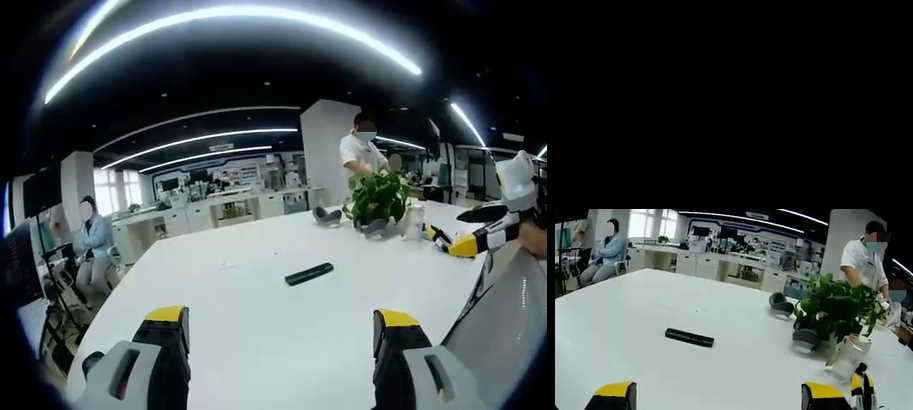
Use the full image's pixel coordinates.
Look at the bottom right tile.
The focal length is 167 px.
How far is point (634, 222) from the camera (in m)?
3.68
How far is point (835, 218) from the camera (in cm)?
198.0
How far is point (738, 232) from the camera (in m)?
4.49
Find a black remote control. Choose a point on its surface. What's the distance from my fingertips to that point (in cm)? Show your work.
Where the fingertips would meet: at (733, 378), depth: about 12.8 cm
Black remote control: at (689, 337), depth: about 49.0 cm
Ahead = object depth - fingertip depth = 49.0 - 12.8 = 36.2 cm
Right of the fingertips: about -10.1 cm
Down from the fingertips: about 2.4 cm
Distance = sqrt(ahead^2 + right^2 + down^2) = sqrt(36.2^2 + (-10.1)^2 + 2.4^2) = 37.7 cm
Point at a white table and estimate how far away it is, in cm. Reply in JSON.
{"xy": [729, 388], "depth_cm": 34.5}
